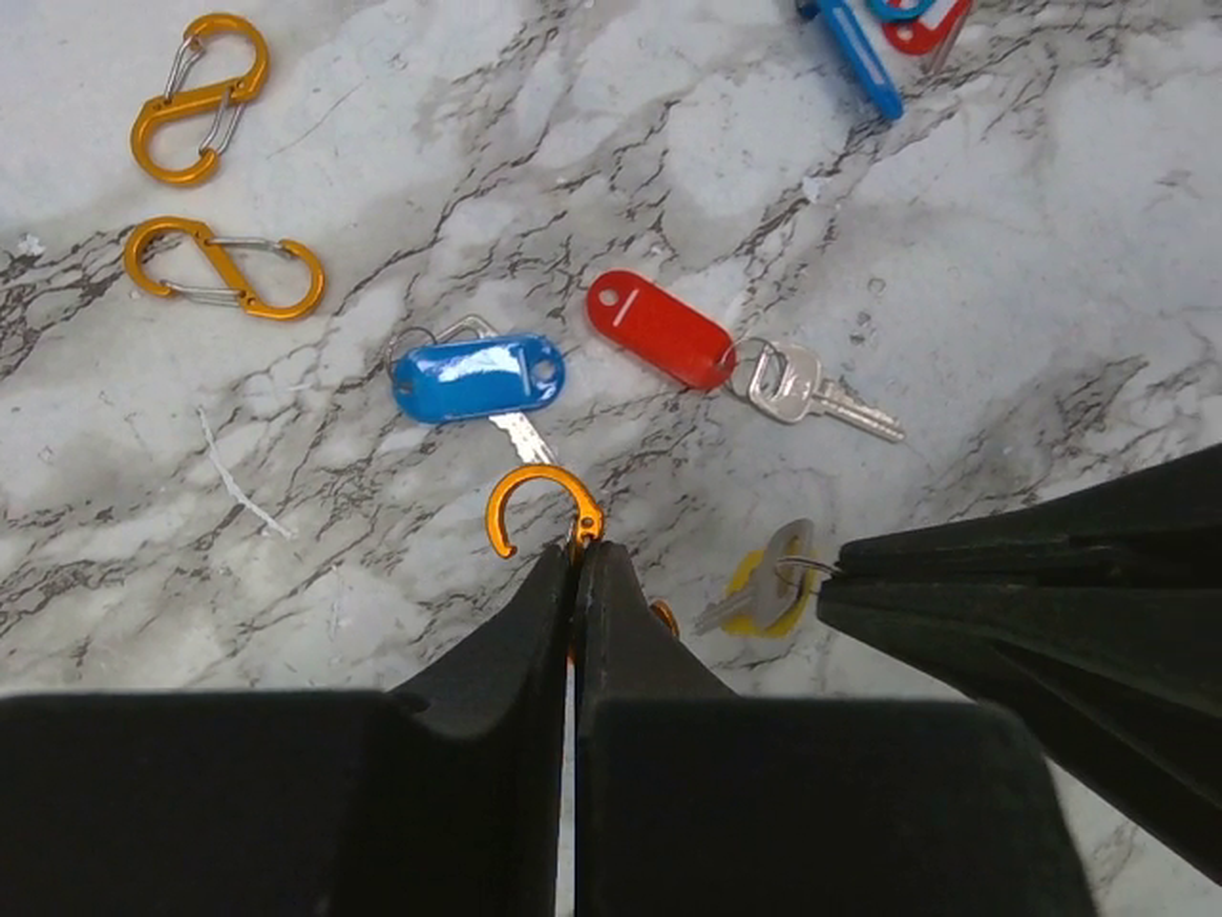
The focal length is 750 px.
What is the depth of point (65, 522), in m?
0.196
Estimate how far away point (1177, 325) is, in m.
0.257
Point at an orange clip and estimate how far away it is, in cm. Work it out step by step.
Pixel: (231, 94)
Edge pixels: (168, 80), (238, 119)
Span in pixels = sqrt((238 - 168)**2 + (119 - 80)**2) = 80 px
Physical span ~ 2.1 cm
Depth = focal length * physical span / span in pixels = 750 * 2.1 / 80 = 19.7 cm
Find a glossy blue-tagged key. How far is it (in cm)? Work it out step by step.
Pixel: (485, 377)
Edge pixels: (393, 389), (564, 367)
Span in pixels = sqrt((564 - 393)**2 + (389 - 367)**2) = 172 px
Physical span ~ 4.8 cm
Depth = focal length * physical span / span in pixels = 750 * 4.8 / 172 = 20.9 cm
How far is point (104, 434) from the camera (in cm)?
19.9
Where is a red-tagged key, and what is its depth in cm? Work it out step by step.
Pixel: (634, 314)
Edge pixels: (591, 287), (729, 371)
Span in pixels = sqrt((729 - 591)**2 + (371 - 287)**2) = 162 px
Physical span ~ 4.8 cm
Depth = focal length * physical span / span in pixels = 750 * 4.8 / 162 = 22.2 cm
